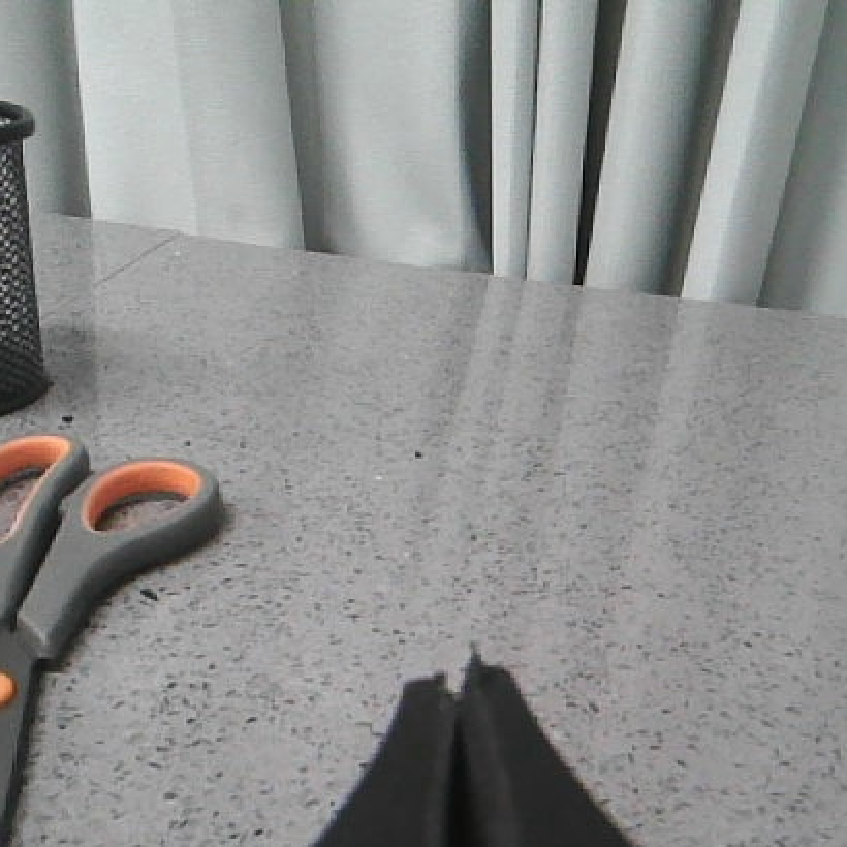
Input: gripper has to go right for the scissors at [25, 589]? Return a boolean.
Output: False
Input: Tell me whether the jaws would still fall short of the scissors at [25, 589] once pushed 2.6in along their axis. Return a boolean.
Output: True
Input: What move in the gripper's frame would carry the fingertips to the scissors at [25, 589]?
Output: Left by 4.3in / down by 1.8in / forward by 5.2in
